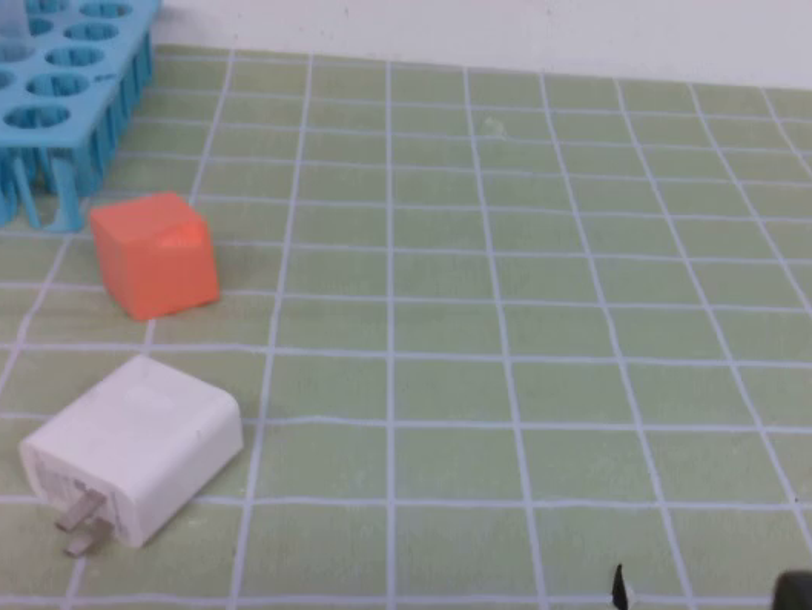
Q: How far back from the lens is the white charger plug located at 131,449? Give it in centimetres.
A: About 29.5 centimetres
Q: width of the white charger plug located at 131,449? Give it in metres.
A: About 0.064 metres
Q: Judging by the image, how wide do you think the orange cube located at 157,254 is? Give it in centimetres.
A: About 5.0 centimetres
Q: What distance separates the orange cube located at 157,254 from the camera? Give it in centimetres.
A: About 37.0 centimetres
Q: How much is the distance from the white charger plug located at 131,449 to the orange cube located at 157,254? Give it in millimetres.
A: About 106 millimetres
